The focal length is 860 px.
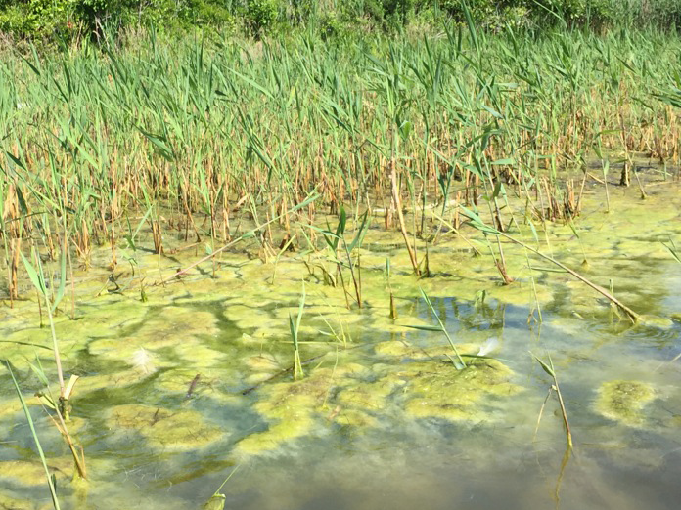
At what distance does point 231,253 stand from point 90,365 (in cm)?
132

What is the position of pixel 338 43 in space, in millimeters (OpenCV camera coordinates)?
(-19, -1307, 5297)

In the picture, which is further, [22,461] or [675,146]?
[675,146]

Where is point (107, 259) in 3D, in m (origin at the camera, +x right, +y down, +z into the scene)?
(-1.01, 0.02, 3.64)

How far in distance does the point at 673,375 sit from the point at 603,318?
48 cm

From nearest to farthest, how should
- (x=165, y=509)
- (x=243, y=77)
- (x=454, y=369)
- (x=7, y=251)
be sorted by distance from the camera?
(x=165, y=509) < (x=454, y=369) < (x=7, y=251) < (x=243, y=77)

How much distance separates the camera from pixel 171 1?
9897mm

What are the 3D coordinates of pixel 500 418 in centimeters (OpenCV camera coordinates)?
(39, 40, 221)

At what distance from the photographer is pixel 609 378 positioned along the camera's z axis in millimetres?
2424

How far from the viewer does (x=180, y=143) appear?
3.94 metres

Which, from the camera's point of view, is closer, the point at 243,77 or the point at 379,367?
the point at 379,367

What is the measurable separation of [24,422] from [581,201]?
131 inches

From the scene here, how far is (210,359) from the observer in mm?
2579

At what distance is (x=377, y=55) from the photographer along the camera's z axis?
198 inches

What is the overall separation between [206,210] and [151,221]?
33cm

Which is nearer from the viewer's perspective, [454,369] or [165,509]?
[165,509]

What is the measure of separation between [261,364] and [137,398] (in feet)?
1.32

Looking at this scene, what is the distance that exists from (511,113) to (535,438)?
247 cm

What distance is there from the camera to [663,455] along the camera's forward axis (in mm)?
2012

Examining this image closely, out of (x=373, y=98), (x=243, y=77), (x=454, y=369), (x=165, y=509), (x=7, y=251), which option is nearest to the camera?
(x=165, y=509)

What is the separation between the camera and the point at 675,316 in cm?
294

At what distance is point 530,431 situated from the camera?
6.99 feet

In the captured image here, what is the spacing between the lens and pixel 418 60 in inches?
172
